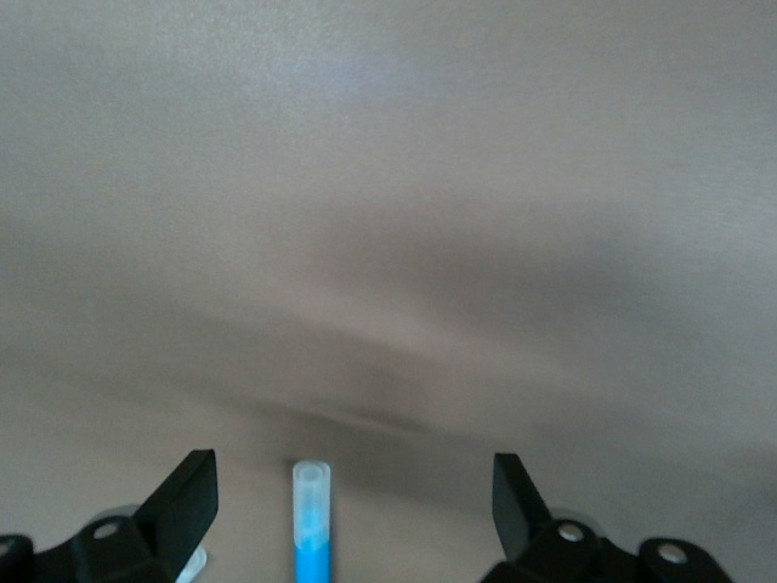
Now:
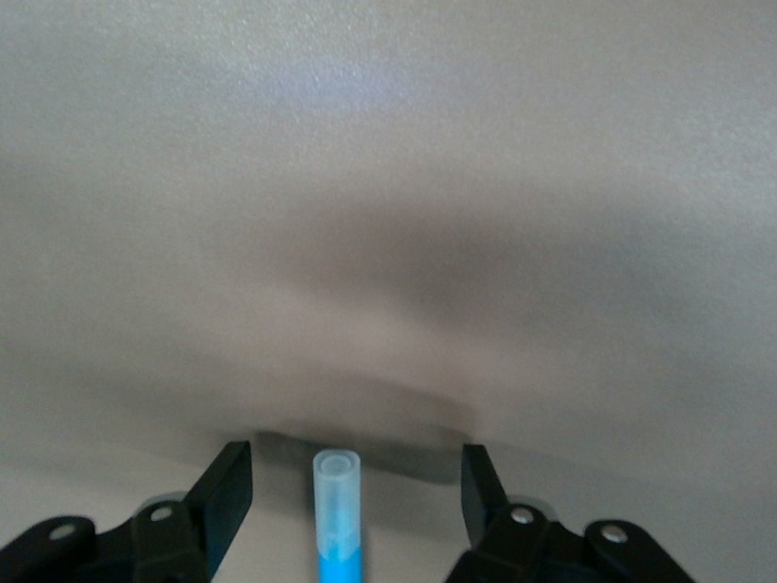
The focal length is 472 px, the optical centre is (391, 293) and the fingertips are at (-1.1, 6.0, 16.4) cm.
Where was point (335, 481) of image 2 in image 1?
[309, 486]
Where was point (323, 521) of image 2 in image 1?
[299, 517]
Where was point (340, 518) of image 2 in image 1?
[312, 516]
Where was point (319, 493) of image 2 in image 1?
[296, 495]
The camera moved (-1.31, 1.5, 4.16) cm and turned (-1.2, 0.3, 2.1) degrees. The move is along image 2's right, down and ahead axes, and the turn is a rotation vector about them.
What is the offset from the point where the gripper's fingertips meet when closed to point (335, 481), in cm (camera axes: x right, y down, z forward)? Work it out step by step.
Match in image 1: (309, 486)
Lens distortion: small
Without the rotation = (309, 486) rotated by (1.2, -0.3, -2.1) degrees = (314, 478)
Disparity in x = 314 - 335 = -21 px
Pixels from centre = 314 - 391 = -77 px
Depth = (focal length × move right - pixels from centre × move ahead) / disparity = (472 × (-1.31) - (-77) × 4.16) / (-21) = (-618.32 - (-320.32)) / (-21) = -298 / (-21) = 14.2 cm
Right of the camera = (x - centre x) × depth / focal length = (335 - 391) × 14.2 / 472 = -1.7 cm
Down from the camera = (y - centre y) × depth / focal length = (481 - 293) × 14.2 / 472 = 5.7 cm
From the fingertips = (right, down, depth) - fingertips = (-1.7, 5.7, 14.2) - (-1.1, 6.0, 16.4) = (-0.6, -0.3, -2.2) cm
If I closed now, would that point be between the fingertips? yes
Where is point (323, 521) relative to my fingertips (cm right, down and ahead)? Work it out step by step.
Match in image 1: (299, 517)
Lens distortion: small
Without the rotation = (299, 517) rotated by (1.2, -0.3, -2.1) degrees = (305, 508)
Disparity in x = 305 - 323 = -18 px
Pixels from centre = 305 - 391 = -86 px
Depth = (focal length × move right - pixels from centre × move ahead) / disparity = (472 × (-1.31) - (-86) × 4.16) / (-18) = (-618.32 - (-357.76)) / (-18) = -260.56 / (-18) = 14.5 cm
Right of the camera = (x - centre x) × depth / focal length = (323 - 391) × 14.5 / 472 = -2.1 cm
Down from the camera = (y - centre y) × depth / focal length = (521 - 293) × 14.5 / 472 = 7.0 cm
From the fingertips = (right, down, depth) - fingertips = (-2.1, 7.0, 14.5) - (-1.1, 6.0, 16.4) = (-1.0, 1.0, -1.9) cm
If I closed now, would that point be between the fingertips? yes
